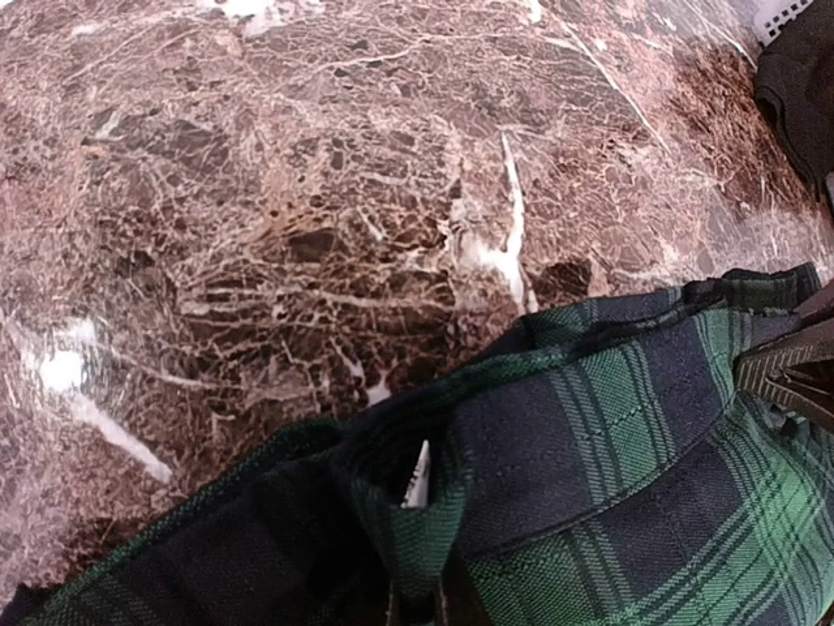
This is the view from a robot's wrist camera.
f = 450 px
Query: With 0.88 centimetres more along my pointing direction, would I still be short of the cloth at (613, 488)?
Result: Yep.
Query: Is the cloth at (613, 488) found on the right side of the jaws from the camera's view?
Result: Yep.
